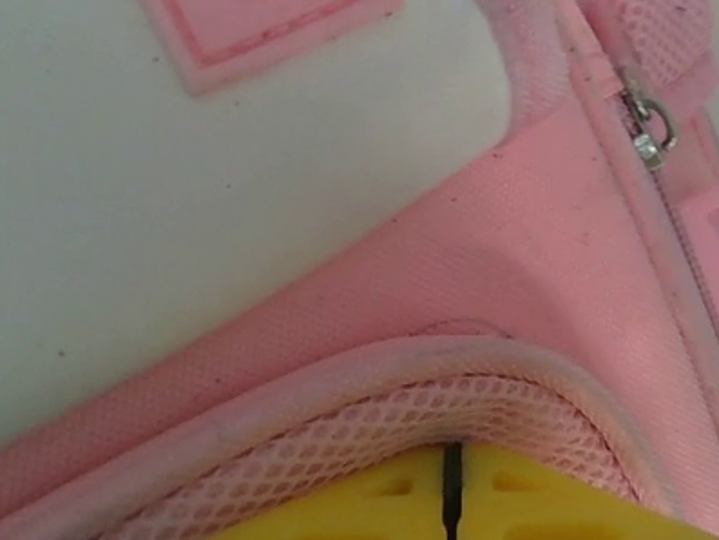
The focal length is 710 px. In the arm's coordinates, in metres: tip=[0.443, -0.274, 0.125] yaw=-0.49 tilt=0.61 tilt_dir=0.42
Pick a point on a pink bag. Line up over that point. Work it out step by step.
Pink bag: at (531, 357)
Spot straight below the gripper: (301, 358)
Error right in the image ≈ 0.006 m
Error up in the image ≈ 0.018 m
Image right, in the arm's axes = (cos(yaw), sin(yaw)) = (cos(-0.49), sin(-0.49)) = (0.882, -0.471)
Image up, in the arm's axes = (-sin(yaw), cos(yaw)) = (0.471, 0.882)
Move = error right * image right + error up * image up = 0.006 * (0.882, -0.471) + 0.018 * (0.471, 0.882) = (0.014, 0.013) m
Target = tip + move = (0.443, -0.274) + (0.014, 0.013) = (0.457, -0.261) m
Distance to move = sqrt(0.014^2 + 0.013^2) = 0.019 m
Lined up to begin with (within 0.02 m)? 0.019 < 0.02, so yes
